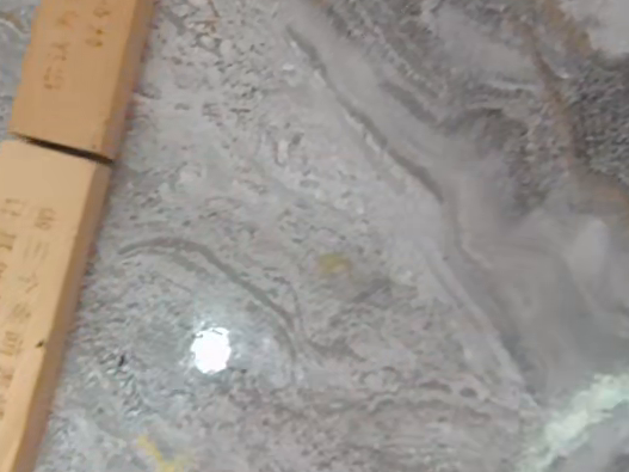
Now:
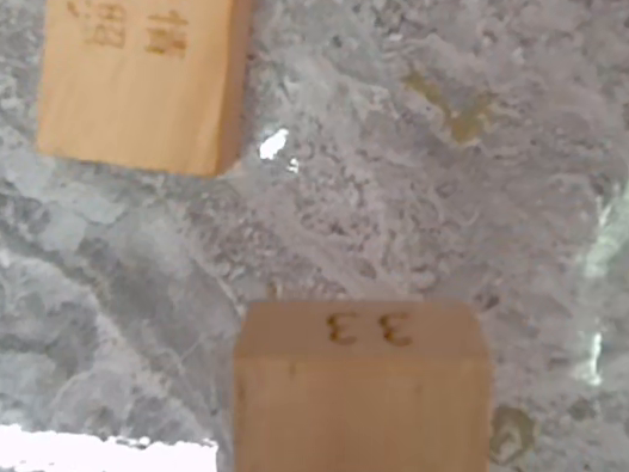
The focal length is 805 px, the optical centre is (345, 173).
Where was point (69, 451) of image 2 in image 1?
out of view
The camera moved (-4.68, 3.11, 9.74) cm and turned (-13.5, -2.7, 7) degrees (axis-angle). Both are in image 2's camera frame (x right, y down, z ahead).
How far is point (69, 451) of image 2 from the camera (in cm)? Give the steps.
Same point in image 1: out of view, so can't triangulate
Depth by eye ≈ 12.6 cm
